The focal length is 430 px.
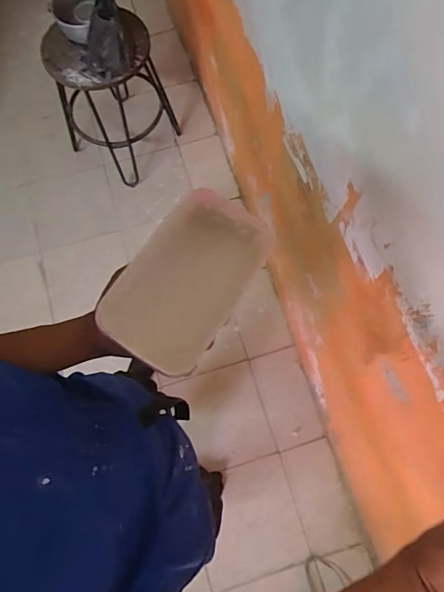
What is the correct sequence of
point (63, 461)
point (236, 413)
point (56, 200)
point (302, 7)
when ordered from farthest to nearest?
point (56, 200) → point (236, 413) → point (302, 7) → point (63, 461)

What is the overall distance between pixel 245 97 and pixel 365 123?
2.807ft

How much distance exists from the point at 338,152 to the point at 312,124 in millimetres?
107

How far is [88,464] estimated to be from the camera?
400mm

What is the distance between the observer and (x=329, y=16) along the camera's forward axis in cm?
56.7

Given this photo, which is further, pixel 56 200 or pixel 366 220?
pixel 56 200

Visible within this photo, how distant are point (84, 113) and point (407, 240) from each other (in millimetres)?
1497

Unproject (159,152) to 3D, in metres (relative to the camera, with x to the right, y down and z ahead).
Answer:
(-0.235, -0.536, 1.628)

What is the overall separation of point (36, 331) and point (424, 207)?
0.465 metres

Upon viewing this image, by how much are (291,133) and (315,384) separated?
77.3cm

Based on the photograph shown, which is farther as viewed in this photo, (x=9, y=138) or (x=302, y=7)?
(x=9, y=138)

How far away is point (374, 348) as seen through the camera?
30.43 inches

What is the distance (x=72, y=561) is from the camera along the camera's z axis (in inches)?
13.24

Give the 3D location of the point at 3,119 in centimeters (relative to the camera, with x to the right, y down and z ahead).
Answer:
(-85.4, -69.1, 170.1)

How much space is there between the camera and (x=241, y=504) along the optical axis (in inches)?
50.85

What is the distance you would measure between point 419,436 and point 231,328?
785 millimetres

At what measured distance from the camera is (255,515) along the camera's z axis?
127.8 centimetres

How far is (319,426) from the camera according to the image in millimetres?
1335

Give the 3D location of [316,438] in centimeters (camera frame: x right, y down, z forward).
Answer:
(29.1, 43.7, 132.4)

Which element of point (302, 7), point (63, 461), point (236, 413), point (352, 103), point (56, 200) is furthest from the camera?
point (56, 200)

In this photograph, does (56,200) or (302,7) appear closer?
(302,7)

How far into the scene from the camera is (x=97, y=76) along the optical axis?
1.215 meters

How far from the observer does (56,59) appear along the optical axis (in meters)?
1.265
